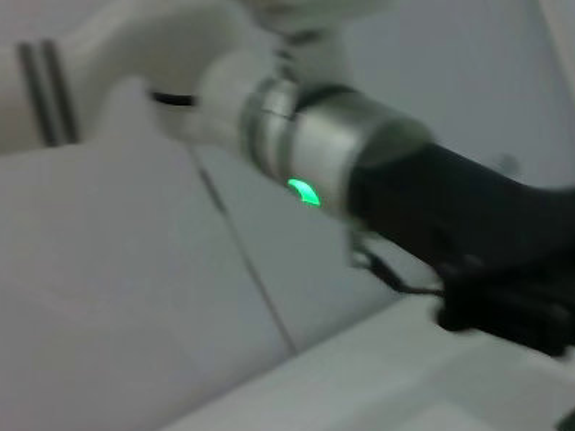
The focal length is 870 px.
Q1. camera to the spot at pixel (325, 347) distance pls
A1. 86.8 cm

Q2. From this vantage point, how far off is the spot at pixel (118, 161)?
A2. 83.4 cm

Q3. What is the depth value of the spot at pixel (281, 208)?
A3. 87.8 cm

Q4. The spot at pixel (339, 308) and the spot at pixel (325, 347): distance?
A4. 5.6 cm

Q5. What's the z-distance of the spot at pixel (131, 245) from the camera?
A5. 84.9 cm

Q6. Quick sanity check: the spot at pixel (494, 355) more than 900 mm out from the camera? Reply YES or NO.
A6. NO

